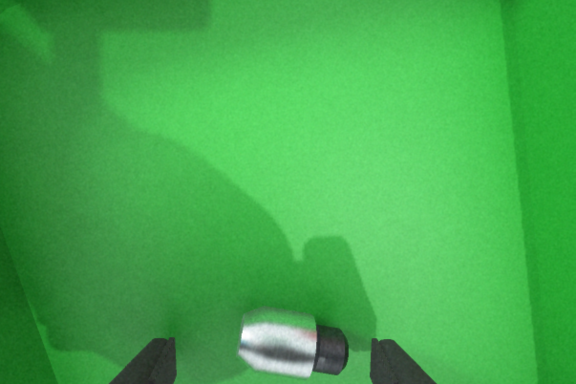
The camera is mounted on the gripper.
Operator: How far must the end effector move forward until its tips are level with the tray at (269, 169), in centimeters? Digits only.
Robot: 0.8
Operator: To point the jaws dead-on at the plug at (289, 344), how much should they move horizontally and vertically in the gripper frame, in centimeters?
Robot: 0.6 to the right, then 1.4 up
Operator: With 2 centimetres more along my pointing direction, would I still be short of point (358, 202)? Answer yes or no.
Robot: no
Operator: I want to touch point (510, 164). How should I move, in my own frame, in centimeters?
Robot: 9.3 to the right, then 7.3 up, then 1.3 forward
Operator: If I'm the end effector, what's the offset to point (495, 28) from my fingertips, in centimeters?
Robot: 8.1 to the right, then 12.4 up, then 1.2 forward
